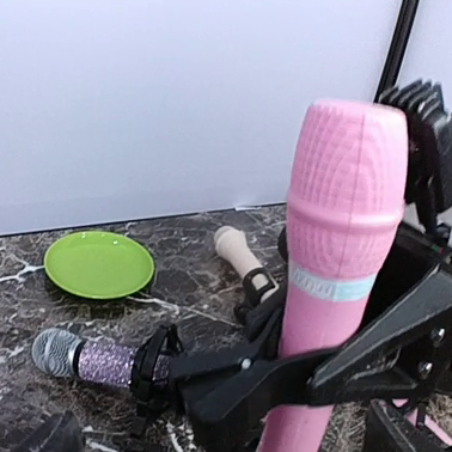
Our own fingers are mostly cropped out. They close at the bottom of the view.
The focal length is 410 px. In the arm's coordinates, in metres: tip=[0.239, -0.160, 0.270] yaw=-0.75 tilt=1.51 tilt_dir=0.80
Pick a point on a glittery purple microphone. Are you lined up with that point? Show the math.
Glittery purple microphone: pixel (62, 353)
Where the gripper would land if lowered vertically: below the image
Offset right in the image ≈ -0.103 m
Offset up in the image ≈ 0.201 m
Image right, in the arm's axes = (cos(yaw), sin(yaw)) = (cos(-0.75), sin(-0.75)) = (0.732, -0.682)
Image up, in the arm's axes = (-sin(yaw), cos(yaw)) = (0.682, 0.732)
Move = offset right * image right + offset up * image up = -0.103 * (0.732, -0.682) + 0.201 * (0.682, 0.732) = (0.062, 0.217) m
New position = tip + move = (0.239, -0.160) + (0.062, 0.217) = (0.301, 0.057) m
Distance to move = sqrt(0.062^2 + 0.217^2) = 0.226 m
Lined up (within 0.02 m)? 0.226 >= 0.02, so no
